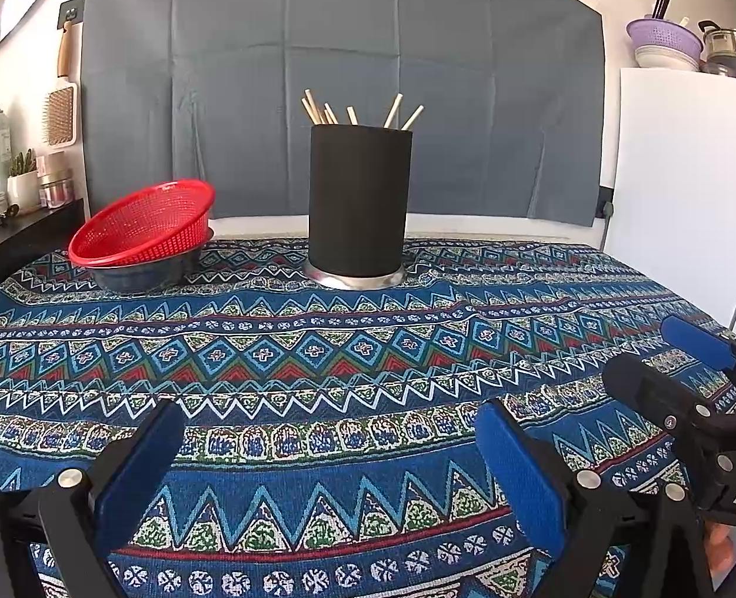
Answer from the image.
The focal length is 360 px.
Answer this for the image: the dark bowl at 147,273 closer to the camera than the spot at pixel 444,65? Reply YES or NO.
YES
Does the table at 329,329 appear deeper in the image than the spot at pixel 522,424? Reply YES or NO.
YES
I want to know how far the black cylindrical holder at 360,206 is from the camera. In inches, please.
Depth: 13.7 in.
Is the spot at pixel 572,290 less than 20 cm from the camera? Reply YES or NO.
NO
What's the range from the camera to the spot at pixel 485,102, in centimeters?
62.5 cm, roughly.
